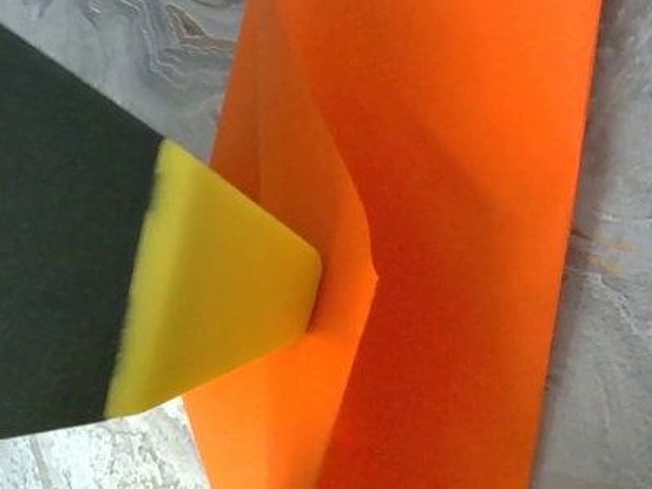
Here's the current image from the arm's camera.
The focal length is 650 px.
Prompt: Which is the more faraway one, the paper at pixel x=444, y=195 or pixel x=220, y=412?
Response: pixel x=220, y=412

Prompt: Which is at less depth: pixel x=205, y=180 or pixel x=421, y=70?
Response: pixel x=205, y=180

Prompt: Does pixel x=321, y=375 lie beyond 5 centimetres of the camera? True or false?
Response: true

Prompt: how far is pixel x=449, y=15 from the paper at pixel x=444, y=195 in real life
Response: ~3.4 centimetres

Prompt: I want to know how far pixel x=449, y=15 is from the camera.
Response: ~12.7 centimetres

